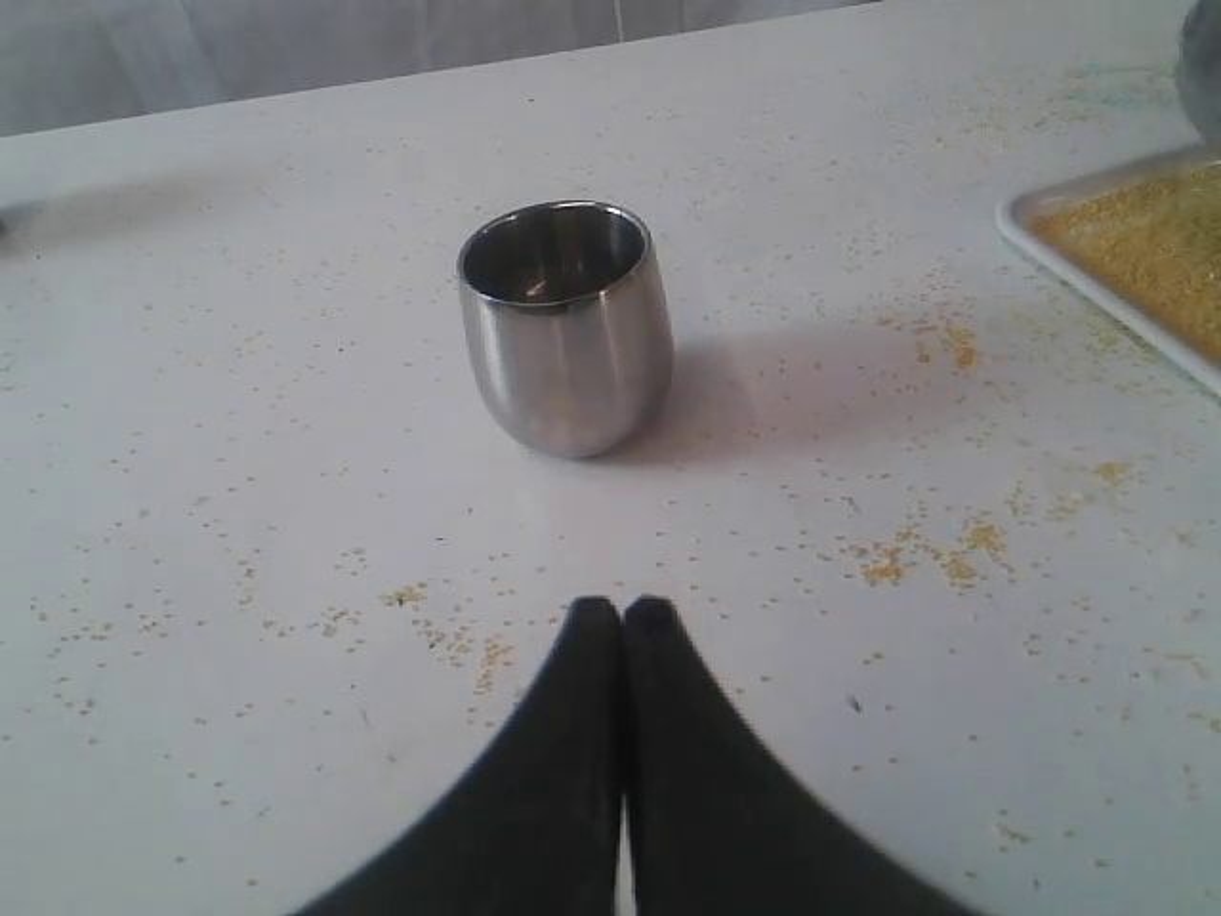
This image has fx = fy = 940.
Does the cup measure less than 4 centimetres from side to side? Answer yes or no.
No.

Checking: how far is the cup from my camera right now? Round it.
Approximately 31 centimetres.

